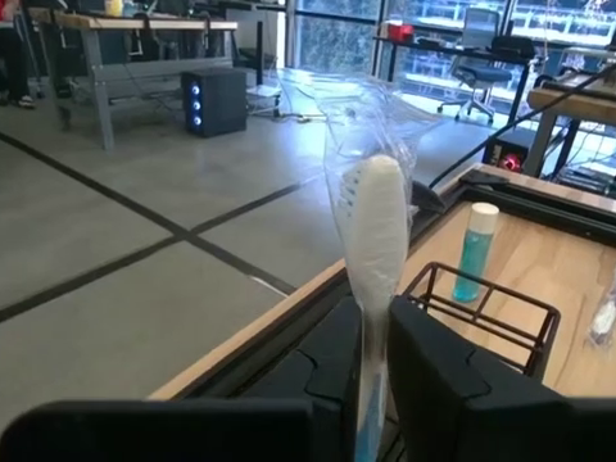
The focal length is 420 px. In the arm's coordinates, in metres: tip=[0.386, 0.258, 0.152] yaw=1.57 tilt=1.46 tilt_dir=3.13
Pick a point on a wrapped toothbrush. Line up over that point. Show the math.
Wrapped toothbrush: at (372, 244)
Going straight down, the gripper lands at: (376, 307)
Gap right in the image ≈ -0.005 m
Gap up in the image ≈ -0.009 m (as if seen from straight overhead; perspective puts the point's pixel above the landing spot)
Image right, in the arm's axes = (cos(yaw), sin(yaw)) = (cos(1.57), sin(1.57)) = (0.001, 1.000)
Image up, in the arm's axes = (-sin(yaw), cos(yaw)) = (-1.000, 0.001)
Move = gap right × image right + gap up × image up = -0.005 × (0.001, 1.000) + (-0.009) × (-1.000, 0.001) = (0.009, -0.005) m
Goal = tip + move = (0.386, 0.258) + (0.009, -0.005) = (0.395, 0.253) m
Length of the move = √(0.009² + (-0.005)²) = 0.010 m
Lined up before the move (within 0.02 m)? 0.010 < 0.02, so yes
